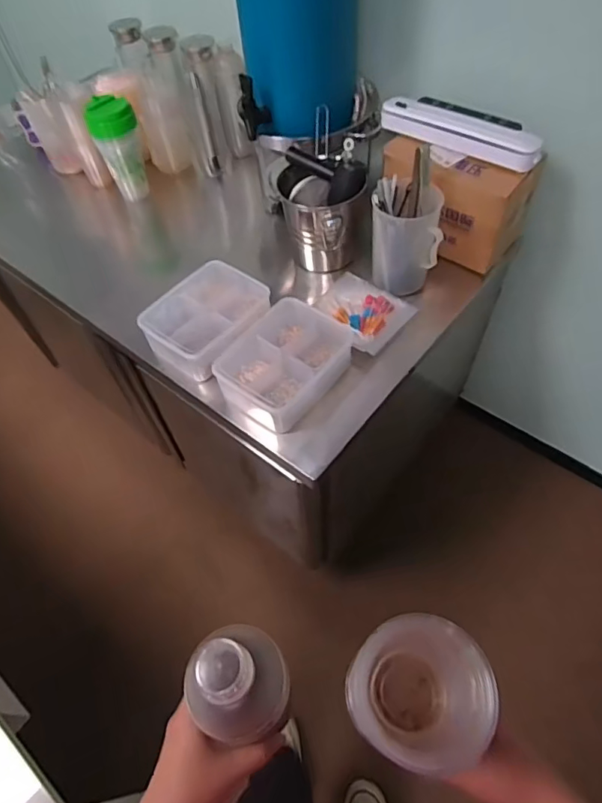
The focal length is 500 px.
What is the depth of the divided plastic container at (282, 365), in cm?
95.1
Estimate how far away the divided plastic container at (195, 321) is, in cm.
100.8
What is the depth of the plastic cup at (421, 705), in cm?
38.7
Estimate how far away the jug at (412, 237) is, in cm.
101.3
